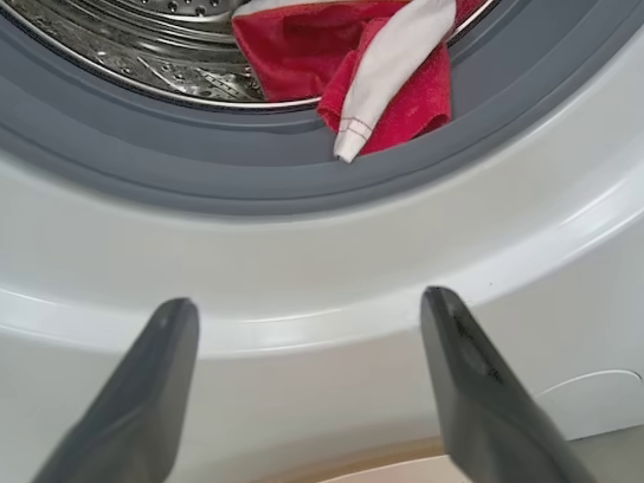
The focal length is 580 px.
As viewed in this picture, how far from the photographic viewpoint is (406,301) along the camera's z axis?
30.3 cm

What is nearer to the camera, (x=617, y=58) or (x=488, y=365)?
(x=488, y=365)

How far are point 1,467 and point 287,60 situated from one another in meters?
0.273

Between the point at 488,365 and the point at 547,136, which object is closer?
the point at 488,365

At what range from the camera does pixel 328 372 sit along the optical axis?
12.44 inches

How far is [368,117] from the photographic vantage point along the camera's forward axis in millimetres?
240

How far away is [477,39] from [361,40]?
2.07 inches

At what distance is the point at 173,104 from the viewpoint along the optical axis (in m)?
0.276

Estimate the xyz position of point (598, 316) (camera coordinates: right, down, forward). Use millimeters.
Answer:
(161, 44, 337)

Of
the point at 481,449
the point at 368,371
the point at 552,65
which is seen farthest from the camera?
the point at 368,371

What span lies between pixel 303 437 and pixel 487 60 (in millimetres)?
243

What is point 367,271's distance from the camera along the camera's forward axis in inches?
11.55

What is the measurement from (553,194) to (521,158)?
32mm

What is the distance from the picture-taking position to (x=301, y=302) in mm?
297

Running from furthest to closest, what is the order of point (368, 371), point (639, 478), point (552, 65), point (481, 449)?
point (639, 478) > point (368, 371) > point (552, 65) > point (481, 449)

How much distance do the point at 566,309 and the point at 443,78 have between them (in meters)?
0.156

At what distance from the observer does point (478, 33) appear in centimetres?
25.8

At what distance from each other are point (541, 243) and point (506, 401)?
234mm

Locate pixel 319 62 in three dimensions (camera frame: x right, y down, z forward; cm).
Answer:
(-0.2, -9.5, 30.0)

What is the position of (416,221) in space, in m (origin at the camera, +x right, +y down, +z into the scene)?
(0.045, -0.009, 0.278)

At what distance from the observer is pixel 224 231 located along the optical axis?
256 mm

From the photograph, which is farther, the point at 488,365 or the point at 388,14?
the point at 388,14

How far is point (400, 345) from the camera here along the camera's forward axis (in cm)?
31.3
